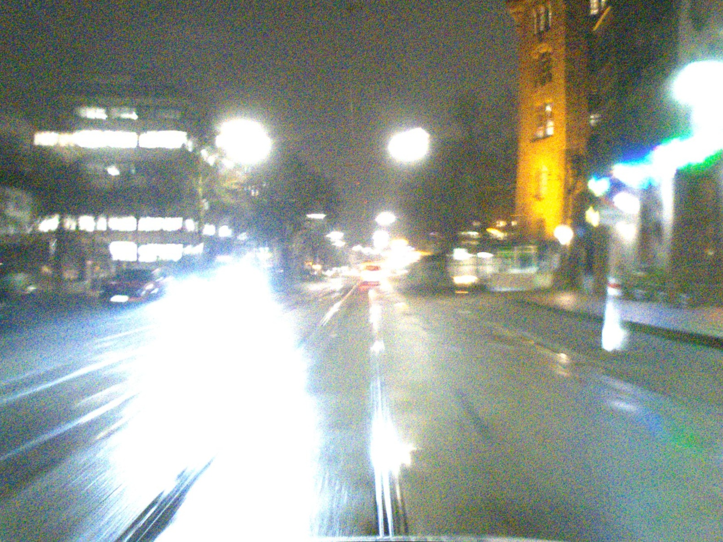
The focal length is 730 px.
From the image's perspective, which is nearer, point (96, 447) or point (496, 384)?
point (96, 447)

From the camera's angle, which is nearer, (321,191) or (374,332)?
(374,332)

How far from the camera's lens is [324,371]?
428 inches

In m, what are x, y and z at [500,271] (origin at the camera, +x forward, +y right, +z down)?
(47.45, 9.12, 0.01)

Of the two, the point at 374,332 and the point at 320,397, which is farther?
the point at 374,332

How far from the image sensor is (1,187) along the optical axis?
43.1 m

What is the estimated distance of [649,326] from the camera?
1719 centimetres

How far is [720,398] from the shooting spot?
853 centimetres

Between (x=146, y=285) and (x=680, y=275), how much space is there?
18536mm

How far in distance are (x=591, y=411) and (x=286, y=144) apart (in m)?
63.5

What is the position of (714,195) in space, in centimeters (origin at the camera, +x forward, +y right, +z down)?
(2193, 1081, -220)

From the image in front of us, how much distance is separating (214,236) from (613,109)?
25.5 m

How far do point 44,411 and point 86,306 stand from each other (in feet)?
49.3

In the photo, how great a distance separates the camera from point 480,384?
991 cm

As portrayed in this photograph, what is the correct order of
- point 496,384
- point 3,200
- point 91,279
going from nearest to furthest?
point 496,384, point 91,279, point 3,200

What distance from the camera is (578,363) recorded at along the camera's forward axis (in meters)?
12.2

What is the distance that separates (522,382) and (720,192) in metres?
14.9

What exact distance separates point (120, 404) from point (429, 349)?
6.99 metres

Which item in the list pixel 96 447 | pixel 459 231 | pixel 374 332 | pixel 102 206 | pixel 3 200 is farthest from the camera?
pixel 459 231

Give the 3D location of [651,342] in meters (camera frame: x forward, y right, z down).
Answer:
(14.86, 6.01, 1.40)

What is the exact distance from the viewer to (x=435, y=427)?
285 inches

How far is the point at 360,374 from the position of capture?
35.6 ft

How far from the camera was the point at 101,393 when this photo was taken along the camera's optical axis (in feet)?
30.2
